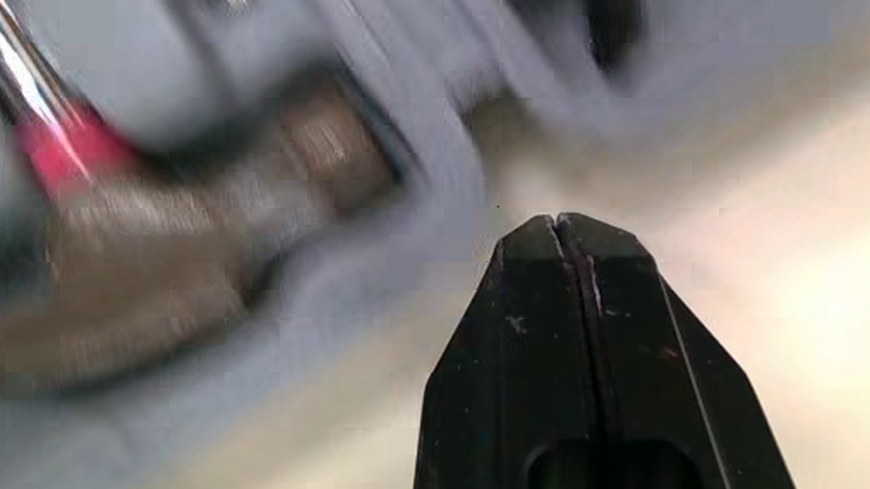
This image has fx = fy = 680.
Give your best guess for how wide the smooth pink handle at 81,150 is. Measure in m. 0.012
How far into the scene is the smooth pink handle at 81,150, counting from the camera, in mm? 96
